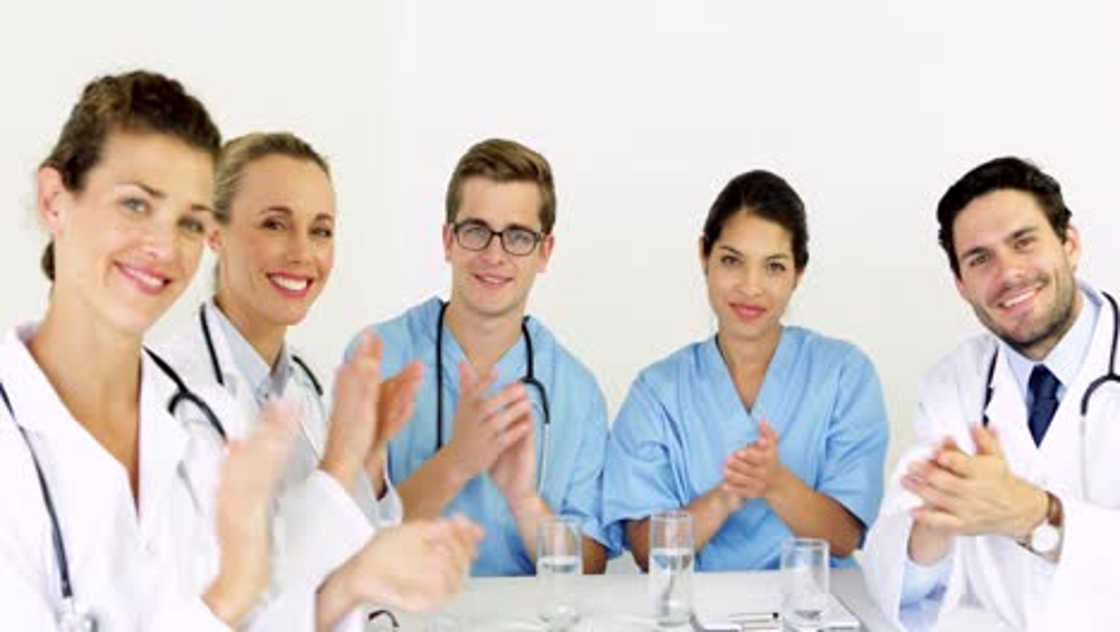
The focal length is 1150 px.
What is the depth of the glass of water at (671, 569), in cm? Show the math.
Opposite edges: (671, 510), (671, 626)
Real size ~ 17.3 cm
Size in the image = 626 - 510 = 116 px
Distance from the camera = focal length * real size / size in the image = 1150 * 17.3 / 116 = 171.5 cm
